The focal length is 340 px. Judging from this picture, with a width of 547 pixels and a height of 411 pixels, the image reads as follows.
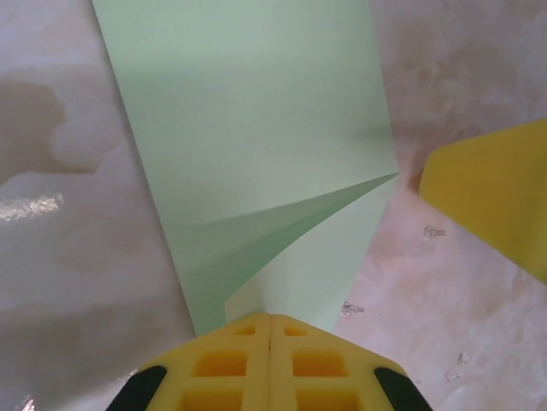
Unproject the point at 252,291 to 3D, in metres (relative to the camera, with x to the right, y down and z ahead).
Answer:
(-0.005, 0.029, 0.118)

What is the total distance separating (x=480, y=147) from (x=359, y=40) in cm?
5.9

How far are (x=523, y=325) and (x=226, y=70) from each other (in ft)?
0.688

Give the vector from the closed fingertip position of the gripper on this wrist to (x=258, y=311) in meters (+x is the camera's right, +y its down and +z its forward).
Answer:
(-0.004, 0.002, 0.025)

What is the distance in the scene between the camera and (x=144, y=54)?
0.096 m

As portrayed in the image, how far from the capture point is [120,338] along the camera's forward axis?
0.328ft

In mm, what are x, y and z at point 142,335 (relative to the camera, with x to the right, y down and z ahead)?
(-39, 39, 102)

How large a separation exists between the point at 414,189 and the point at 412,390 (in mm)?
103

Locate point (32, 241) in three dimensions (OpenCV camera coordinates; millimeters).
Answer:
(-63, 9, 88)

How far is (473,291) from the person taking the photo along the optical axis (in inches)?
6.61

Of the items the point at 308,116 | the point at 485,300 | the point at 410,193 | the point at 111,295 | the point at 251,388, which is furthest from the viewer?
the point at 485,300

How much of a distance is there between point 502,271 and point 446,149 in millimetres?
93

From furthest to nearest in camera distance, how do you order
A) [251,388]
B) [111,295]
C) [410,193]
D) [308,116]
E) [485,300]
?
[485,300] → [410,193] → [308,116] → [111,295] → [251,388]

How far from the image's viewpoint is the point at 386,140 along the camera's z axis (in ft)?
0.449

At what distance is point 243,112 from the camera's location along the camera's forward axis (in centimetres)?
11.2

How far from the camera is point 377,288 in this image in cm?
14.0

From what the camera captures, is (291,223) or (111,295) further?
(291,223)

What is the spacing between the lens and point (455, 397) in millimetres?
169

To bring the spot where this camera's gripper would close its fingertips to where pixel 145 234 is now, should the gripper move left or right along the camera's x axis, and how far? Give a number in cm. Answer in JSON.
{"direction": "left", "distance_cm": 3.7}

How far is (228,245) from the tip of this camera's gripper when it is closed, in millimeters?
33

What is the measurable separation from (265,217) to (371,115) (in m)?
0.060

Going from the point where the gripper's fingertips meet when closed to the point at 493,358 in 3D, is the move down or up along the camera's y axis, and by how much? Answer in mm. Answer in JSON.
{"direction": "down", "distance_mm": 47}

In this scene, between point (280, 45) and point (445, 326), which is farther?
point (445, 326)

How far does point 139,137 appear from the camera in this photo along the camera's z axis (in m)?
0.097

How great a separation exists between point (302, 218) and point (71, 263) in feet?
0.247

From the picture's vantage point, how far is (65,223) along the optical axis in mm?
91

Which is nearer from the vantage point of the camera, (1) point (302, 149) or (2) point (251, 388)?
(2) point (251, 388)
